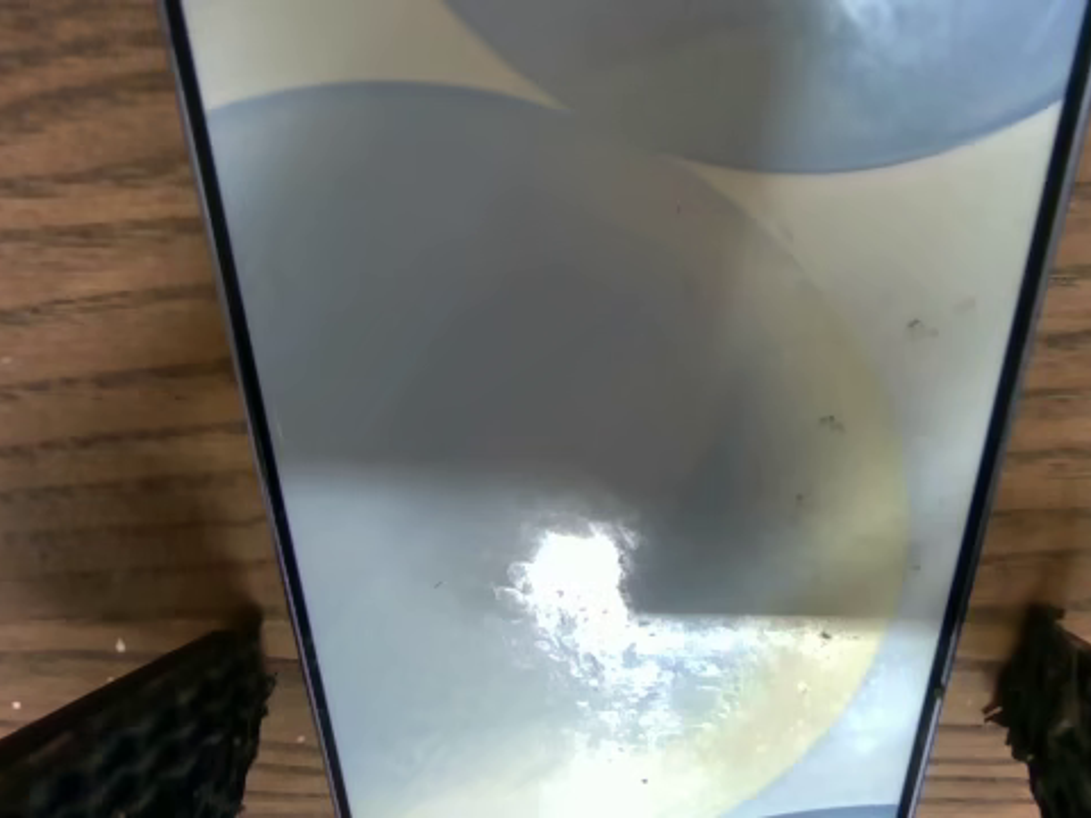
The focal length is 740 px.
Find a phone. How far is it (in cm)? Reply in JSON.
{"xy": [635, 341], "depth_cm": 7.7}
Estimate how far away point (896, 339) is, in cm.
7.7
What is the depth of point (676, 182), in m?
0.071
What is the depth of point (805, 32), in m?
0.066
